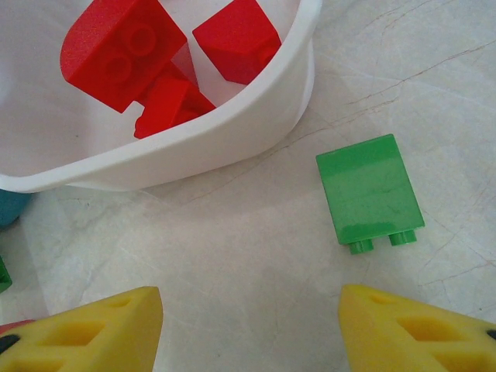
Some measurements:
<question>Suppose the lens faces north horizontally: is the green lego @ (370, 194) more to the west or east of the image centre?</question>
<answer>East.</answer>
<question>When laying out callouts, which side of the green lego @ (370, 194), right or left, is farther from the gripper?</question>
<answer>Right.</answer>
